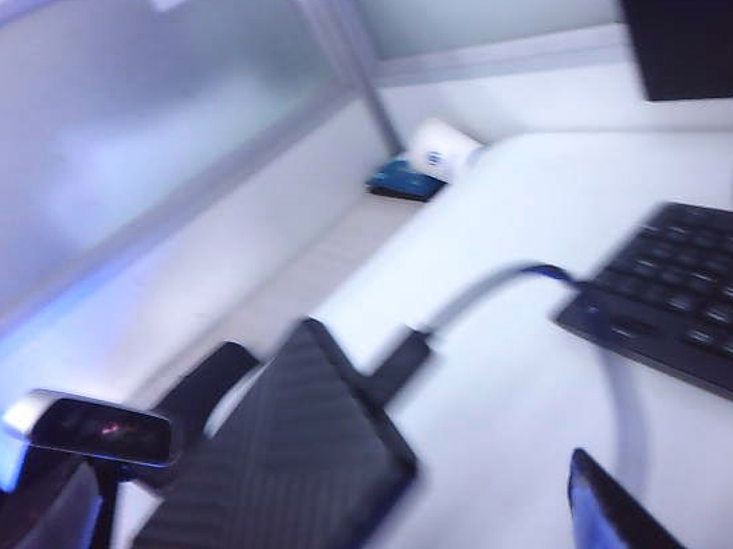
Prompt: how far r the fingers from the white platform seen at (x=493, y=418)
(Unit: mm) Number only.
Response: 313

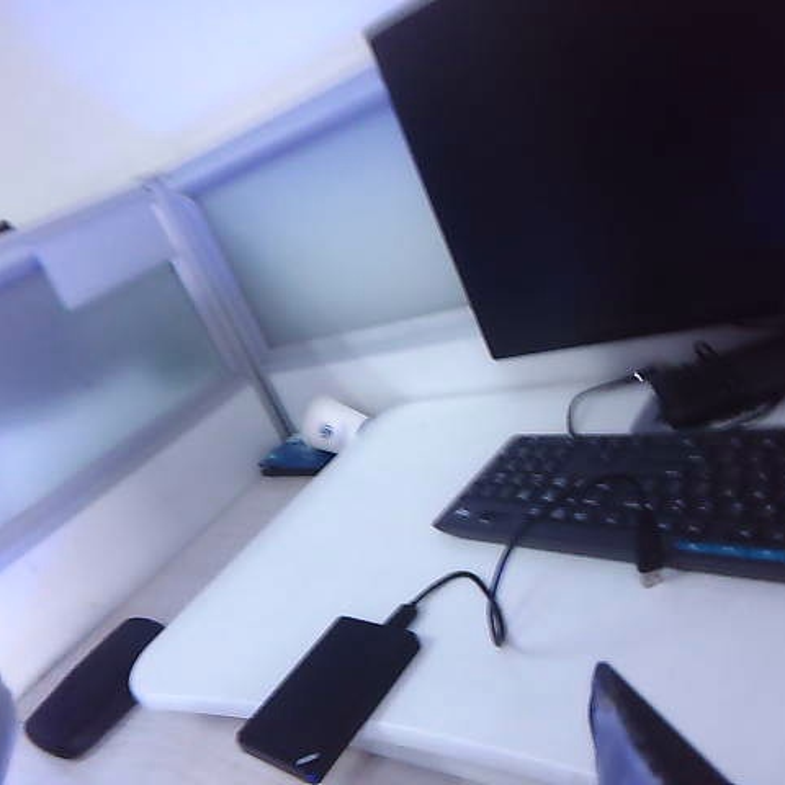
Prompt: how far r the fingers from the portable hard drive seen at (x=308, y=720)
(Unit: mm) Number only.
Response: 430

